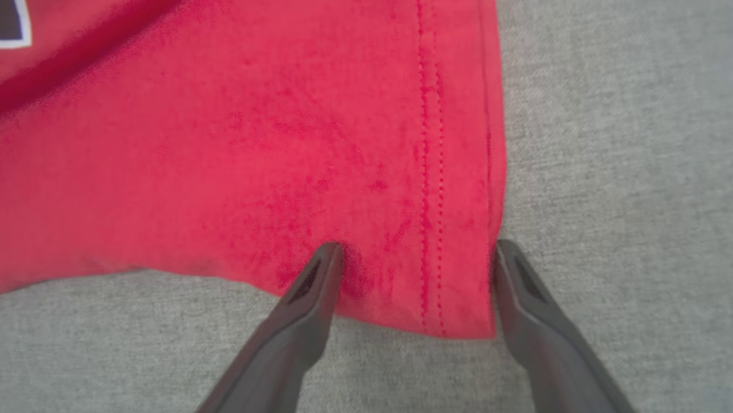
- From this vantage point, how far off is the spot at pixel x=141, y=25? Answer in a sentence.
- It's roughly 12.9 cm from the lens.
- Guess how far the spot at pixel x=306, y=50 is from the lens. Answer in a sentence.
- Its depth is about 11.5 cm.
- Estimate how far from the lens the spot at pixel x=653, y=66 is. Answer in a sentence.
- The depth is 8.7 cm.
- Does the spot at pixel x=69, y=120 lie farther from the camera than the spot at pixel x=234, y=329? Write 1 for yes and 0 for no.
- 1
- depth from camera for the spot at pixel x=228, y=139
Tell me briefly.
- Roughly 11.8 cm from the viewpoint.
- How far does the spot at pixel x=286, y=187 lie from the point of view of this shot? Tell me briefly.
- About 11.0 cm.
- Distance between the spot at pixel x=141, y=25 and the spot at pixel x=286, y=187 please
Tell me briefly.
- 7.5 cm or so.
